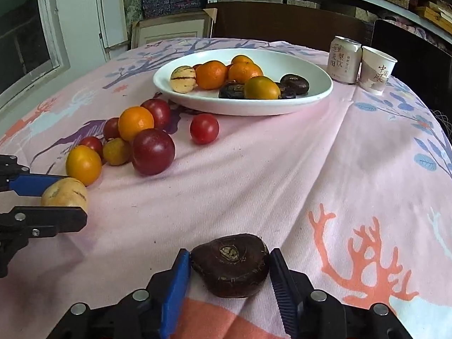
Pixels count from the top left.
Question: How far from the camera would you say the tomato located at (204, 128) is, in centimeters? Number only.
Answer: 19.4

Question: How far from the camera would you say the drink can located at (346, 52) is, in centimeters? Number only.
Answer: 28.6

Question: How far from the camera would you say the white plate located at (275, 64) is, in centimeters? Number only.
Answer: 33.3

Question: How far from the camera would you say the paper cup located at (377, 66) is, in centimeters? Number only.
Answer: 26.6

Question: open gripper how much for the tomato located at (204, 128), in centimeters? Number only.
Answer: 2.8

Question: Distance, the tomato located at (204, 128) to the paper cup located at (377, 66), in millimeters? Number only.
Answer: 339

